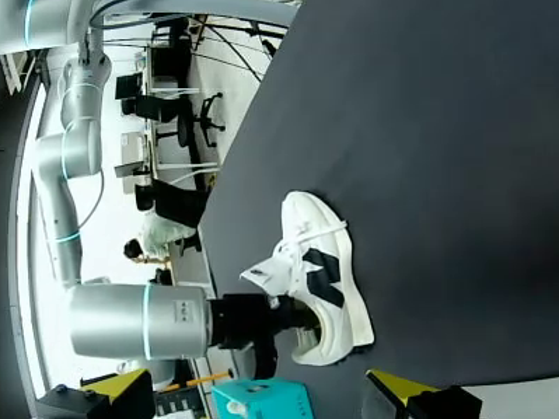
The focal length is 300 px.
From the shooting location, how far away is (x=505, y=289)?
23.3cm

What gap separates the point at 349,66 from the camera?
1.364ft

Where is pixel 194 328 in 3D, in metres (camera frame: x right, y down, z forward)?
(-0.100, 0.138, 0.317)

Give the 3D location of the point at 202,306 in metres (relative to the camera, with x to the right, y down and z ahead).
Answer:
(-0.093, 0.115, 0.334)

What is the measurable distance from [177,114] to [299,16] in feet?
9.858

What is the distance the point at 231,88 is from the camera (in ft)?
9.795

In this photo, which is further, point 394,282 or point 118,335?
point 394,282

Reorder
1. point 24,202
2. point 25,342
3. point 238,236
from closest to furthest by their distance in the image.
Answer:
point 238,236 → point 25,342 → point 24,202

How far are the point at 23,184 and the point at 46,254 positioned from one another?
97.8cm

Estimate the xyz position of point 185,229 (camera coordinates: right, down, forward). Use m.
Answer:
(-0.873, 0.168, 2.666)

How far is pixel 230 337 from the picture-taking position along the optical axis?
1.122ft

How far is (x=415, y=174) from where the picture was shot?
33.9 cm

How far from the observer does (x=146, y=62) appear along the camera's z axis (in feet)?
13.512

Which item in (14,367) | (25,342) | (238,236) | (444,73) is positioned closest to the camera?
(444,73)

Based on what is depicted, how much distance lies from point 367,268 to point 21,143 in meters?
4.413

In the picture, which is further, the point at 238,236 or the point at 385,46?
the point at 238,236

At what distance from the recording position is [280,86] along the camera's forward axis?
23.42 inches

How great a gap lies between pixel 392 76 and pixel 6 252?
12.240 ft

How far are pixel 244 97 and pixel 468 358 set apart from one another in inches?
110.53

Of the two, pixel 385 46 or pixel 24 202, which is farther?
pixel 24 202

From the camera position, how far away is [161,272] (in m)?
2.888

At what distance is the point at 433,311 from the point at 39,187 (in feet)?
2.659

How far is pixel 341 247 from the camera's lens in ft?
1.449
